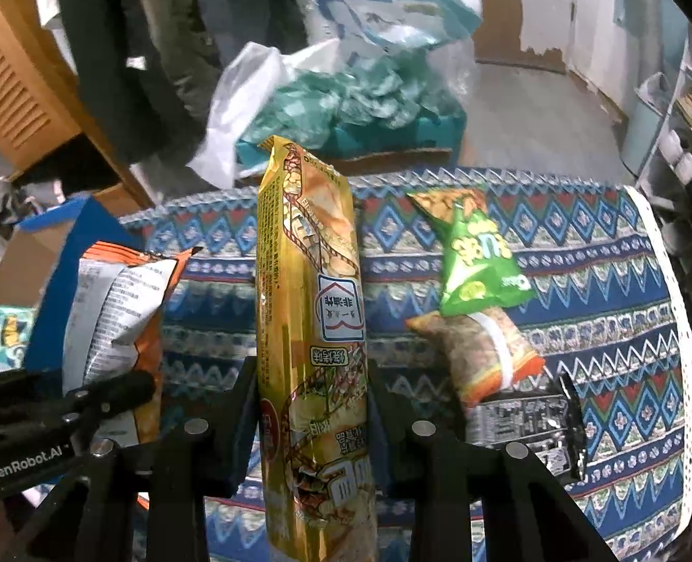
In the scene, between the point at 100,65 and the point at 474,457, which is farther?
the point at 100,65

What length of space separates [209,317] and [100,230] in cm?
16.3

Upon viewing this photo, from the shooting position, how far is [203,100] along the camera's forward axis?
16.86 inches

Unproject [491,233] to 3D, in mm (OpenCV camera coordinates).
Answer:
(118, -38, 238)

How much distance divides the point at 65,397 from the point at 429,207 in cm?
29.0

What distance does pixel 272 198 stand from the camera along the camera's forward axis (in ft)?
0.389

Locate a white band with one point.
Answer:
(501, 350)

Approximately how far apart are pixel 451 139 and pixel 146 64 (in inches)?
21.42

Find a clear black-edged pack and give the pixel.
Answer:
(525, 427)

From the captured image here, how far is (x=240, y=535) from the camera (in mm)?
179

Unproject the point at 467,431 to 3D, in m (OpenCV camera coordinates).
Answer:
(0.090, 0.107, 0.201)

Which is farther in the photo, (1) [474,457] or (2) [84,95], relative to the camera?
(2) [84,95]

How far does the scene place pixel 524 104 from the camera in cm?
99.6

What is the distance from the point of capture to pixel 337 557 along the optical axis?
0.076 m

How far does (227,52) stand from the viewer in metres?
0.383

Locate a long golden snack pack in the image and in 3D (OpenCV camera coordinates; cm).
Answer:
(313,346), at (-1.0, 2.0, 9.8)

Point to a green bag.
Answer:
(476,269)

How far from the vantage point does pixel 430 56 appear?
319 millimetres

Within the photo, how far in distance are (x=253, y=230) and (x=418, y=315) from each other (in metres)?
0.188

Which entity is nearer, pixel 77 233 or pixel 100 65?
pixel 77 233

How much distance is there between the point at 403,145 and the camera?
0.440 meters
